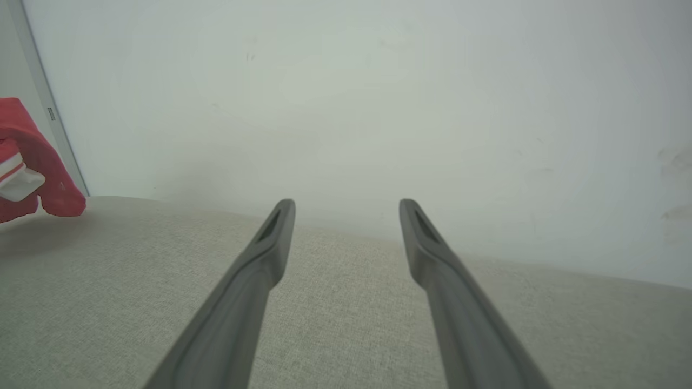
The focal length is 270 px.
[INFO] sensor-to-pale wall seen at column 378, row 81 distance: 46.3 cm
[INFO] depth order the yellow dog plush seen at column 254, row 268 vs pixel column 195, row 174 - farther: no yellow dog plush in view
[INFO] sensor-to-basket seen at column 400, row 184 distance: no basket in view
